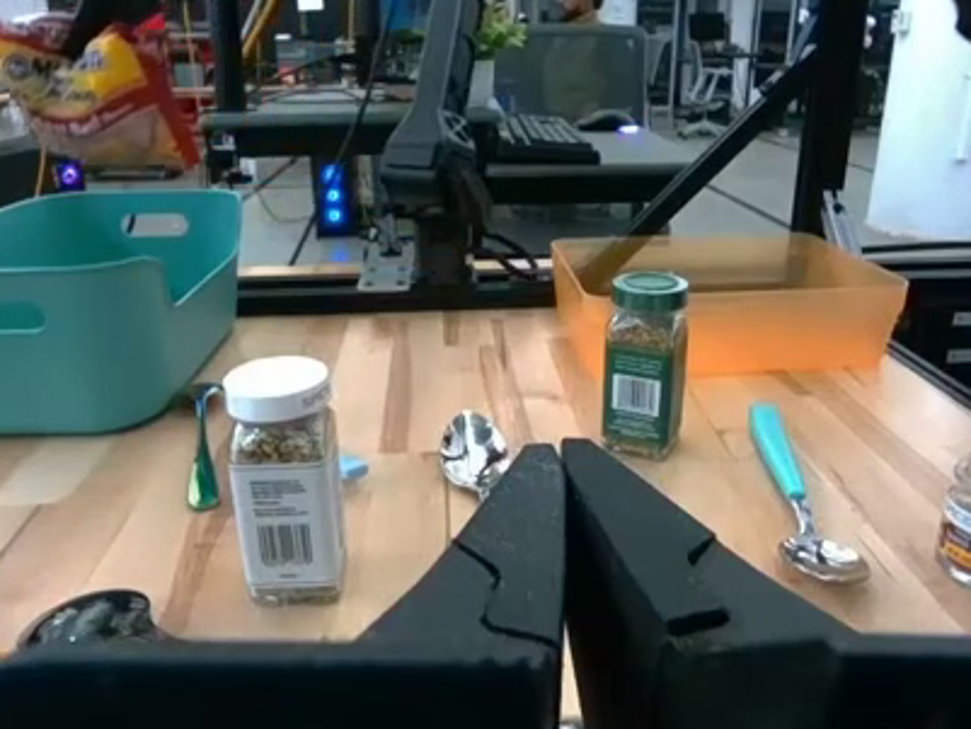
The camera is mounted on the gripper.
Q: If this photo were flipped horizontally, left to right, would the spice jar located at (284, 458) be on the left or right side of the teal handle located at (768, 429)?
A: right
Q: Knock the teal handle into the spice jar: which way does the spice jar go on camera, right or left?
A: left
